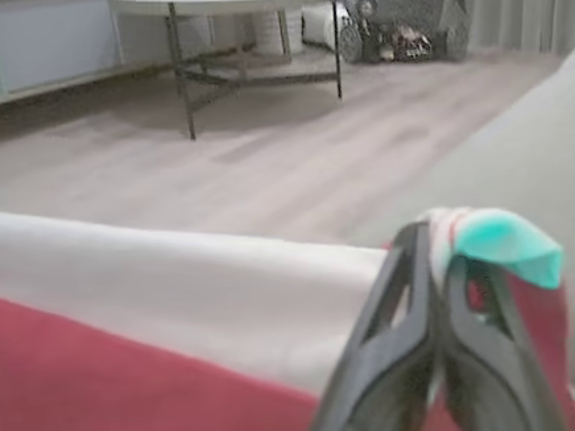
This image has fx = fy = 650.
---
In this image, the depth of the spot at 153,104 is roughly 2.85 meters.
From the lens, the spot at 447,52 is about 3.34 meters away.
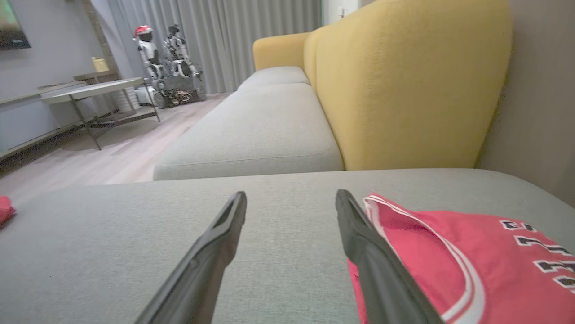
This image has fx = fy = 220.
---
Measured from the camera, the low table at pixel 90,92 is 1.67 meters away.
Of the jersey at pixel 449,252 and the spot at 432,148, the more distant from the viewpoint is the spot at 432,148.
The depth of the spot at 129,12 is 3.05 meters.
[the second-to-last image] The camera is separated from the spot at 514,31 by 3.60 meters.
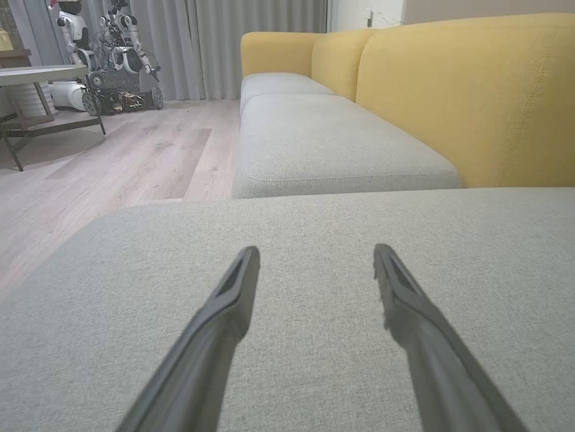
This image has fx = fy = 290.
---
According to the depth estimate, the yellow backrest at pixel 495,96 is 0.64 meters from the camera.
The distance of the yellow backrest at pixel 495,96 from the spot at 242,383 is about 0.78 meters.
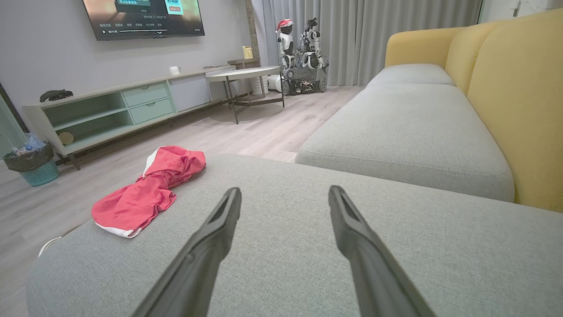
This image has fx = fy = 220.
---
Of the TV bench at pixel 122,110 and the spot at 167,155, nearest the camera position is the spot at 167,155.
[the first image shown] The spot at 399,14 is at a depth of 3.36 meters.
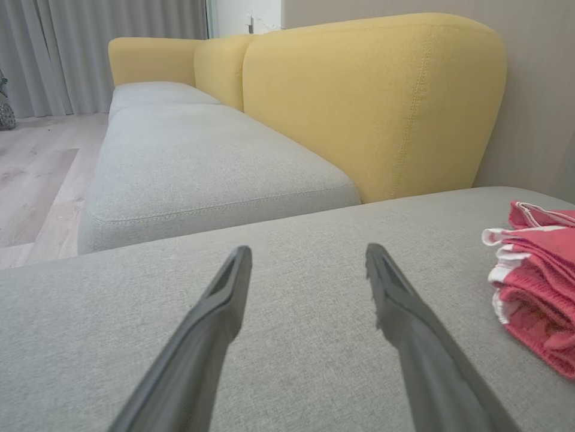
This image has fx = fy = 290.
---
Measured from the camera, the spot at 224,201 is 0.55 meters away.
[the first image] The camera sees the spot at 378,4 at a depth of 3.36 meters.
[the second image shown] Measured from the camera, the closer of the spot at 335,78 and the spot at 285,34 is the spot at 335,78.
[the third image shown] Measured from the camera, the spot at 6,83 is 1.51 meters away.
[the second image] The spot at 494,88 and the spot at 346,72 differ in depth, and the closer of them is the spot at 494,88.
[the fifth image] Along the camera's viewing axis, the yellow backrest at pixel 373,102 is 0.65 meters out.
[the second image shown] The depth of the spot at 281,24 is 3.14 meters.
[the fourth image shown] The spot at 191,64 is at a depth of 2.62 meters.
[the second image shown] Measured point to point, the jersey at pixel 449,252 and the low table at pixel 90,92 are 2.37 meters apart.
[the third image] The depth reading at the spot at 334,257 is 0.33 meters.
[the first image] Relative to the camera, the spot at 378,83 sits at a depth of 2.95 meters.
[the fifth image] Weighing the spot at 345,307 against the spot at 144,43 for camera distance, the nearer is the spot at 345,307.
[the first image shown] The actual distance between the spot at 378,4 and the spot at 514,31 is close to 0.88 meters.
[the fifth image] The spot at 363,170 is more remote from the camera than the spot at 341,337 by 0.49 meters.
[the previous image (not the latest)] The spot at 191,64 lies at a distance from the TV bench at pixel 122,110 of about 1.16 meters.
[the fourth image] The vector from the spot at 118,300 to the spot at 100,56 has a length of 2.39 meters.
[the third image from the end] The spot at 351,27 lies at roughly 2.47 meters from the camera.
